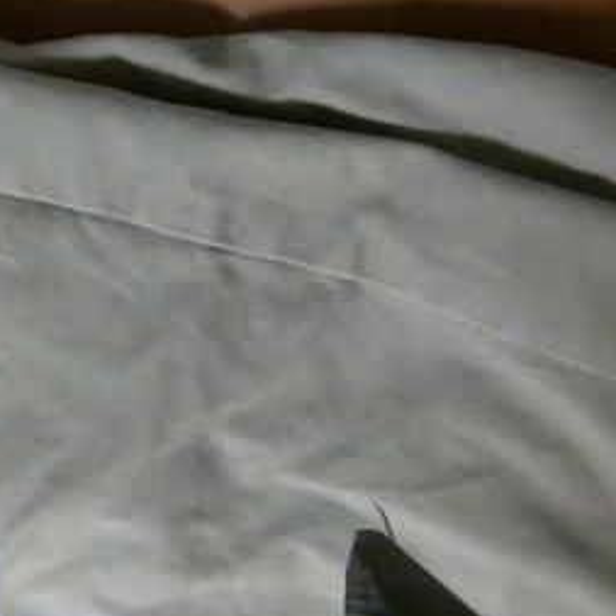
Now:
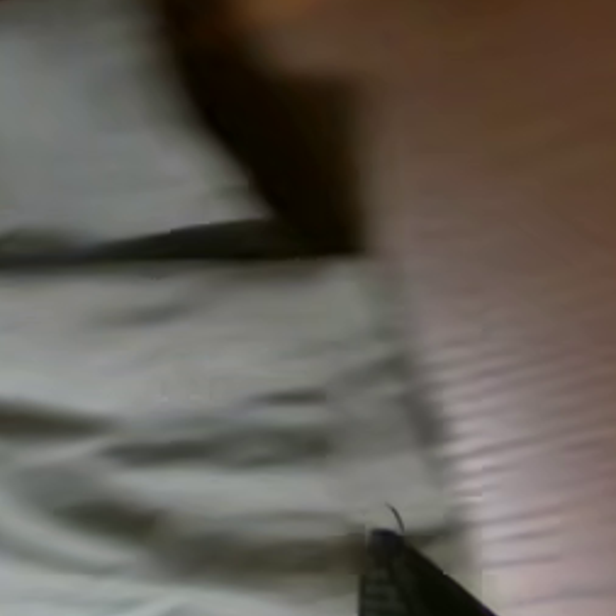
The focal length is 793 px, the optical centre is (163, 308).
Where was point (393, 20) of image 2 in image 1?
out of view
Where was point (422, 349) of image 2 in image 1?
out of view
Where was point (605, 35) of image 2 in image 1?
out of view
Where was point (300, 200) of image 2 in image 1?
out of view
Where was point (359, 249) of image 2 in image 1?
out of view
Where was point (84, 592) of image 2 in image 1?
out of view
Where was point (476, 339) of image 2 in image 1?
out of view
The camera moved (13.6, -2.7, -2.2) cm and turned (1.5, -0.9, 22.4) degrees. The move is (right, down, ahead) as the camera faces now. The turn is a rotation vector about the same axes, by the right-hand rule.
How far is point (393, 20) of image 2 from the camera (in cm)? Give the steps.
Same point in image 1: out of view, so can't triangulate
Depth by eye ≈ 14.3 cm
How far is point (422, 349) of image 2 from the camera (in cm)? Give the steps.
Same point in image 1: out of view, so can't triangulate
Depth by eye ≈ 17.2 cm
